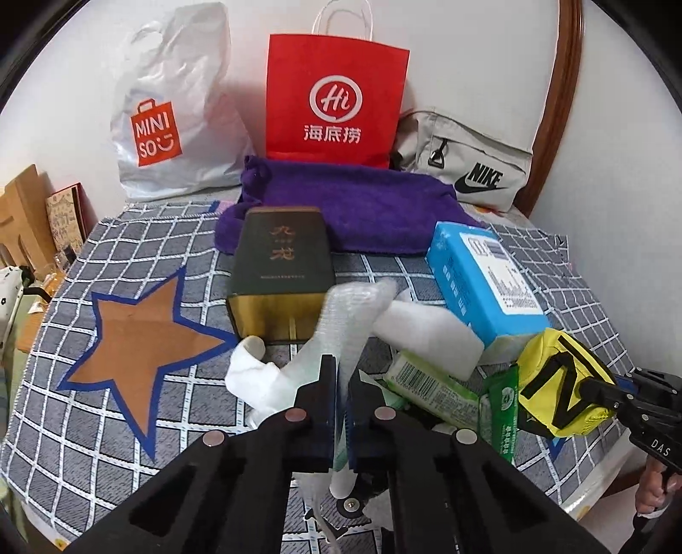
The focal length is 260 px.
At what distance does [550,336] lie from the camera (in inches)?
5.85

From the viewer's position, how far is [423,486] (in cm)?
4.8

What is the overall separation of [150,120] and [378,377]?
0.429 meters

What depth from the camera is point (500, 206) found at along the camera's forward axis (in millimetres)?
485

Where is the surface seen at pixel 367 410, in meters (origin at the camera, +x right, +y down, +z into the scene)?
(0.010, 0.038, 0.081)

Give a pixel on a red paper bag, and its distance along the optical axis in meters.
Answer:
[336,97], 0.332 meters

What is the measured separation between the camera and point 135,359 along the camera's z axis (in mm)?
174

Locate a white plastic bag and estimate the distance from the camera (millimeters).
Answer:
(171, 115), 238 millimeters

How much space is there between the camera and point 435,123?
15.34 inches

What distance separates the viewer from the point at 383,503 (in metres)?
0.112

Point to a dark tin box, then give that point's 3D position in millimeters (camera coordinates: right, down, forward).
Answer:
(281, 264), at (-40, -23, 186)

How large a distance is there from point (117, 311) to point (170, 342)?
86 millimetres

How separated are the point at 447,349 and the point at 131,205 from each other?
0.512m

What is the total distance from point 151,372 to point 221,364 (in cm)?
6.4

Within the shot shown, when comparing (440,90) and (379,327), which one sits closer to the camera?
(379,327)

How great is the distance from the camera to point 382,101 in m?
0.341

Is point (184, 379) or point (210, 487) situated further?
point (184, 379)

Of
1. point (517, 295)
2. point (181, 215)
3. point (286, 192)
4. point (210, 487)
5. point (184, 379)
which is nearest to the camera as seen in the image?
point (210, 487)

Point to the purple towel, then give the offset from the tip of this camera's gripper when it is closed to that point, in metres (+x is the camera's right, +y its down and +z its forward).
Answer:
(362, 209), offset (0.038, -0.163, 0.240)

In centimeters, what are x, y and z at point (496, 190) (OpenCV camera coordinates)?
(34.3, -22.8, 45.3)

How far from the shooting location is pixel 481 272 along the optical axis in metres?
0.223

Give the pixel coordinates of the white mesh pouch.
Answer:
(345,324)
